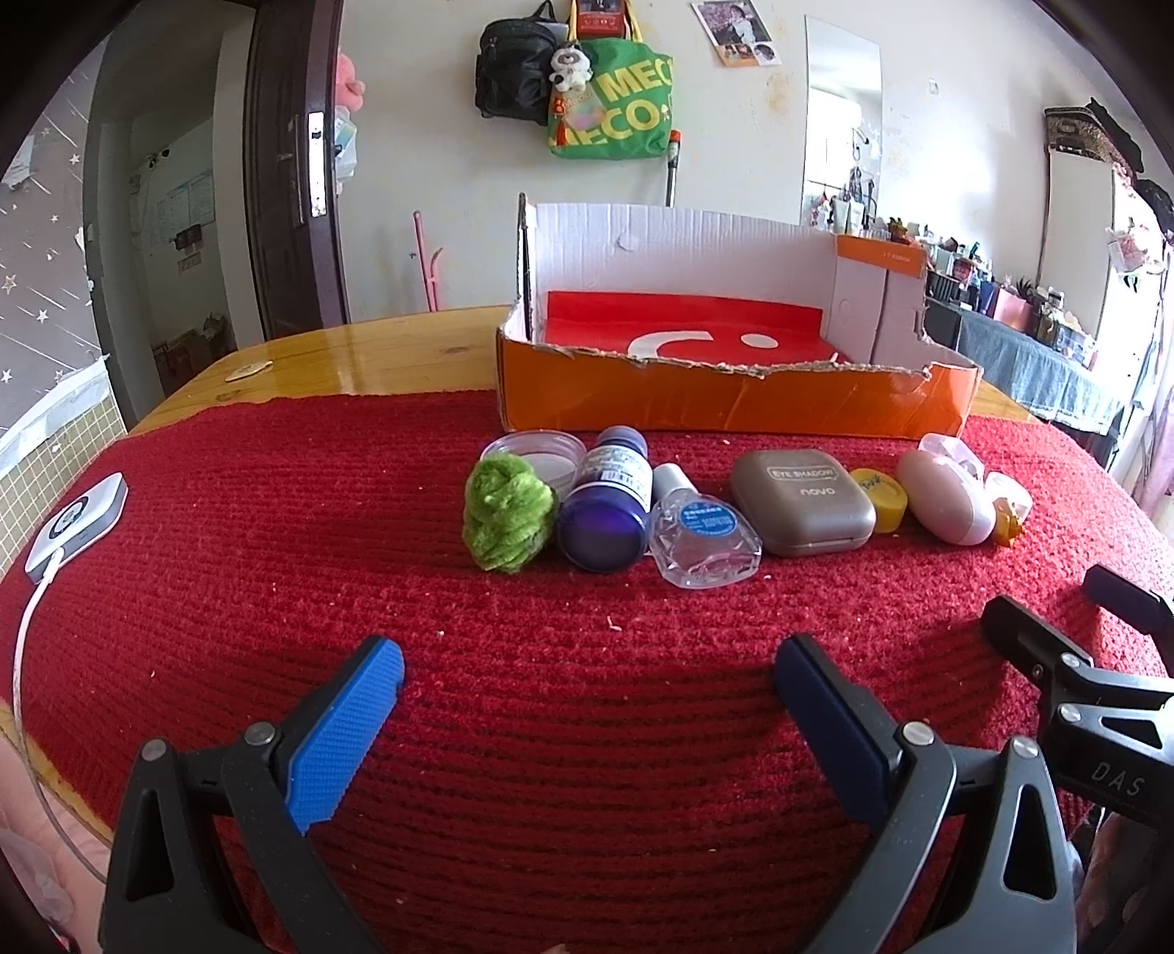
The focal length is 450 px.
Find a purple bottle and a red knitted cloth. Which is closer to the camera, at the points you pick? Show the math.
Purple bottle: pixel (609, 501), depth ≈ 12.9 cm
Red knitted cloth: pixel (588, 766), depth ≈ 9.3 cm
Compare the depths: 9.3 < 12.9
Answer: red knitted cloth
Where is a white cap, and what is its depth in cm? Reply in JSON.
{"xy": [670, 478], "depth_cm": 15.5}
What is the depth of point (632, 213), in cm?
33.0
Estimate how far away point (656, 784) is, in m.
0.09
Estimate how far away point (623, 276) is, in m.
0.36
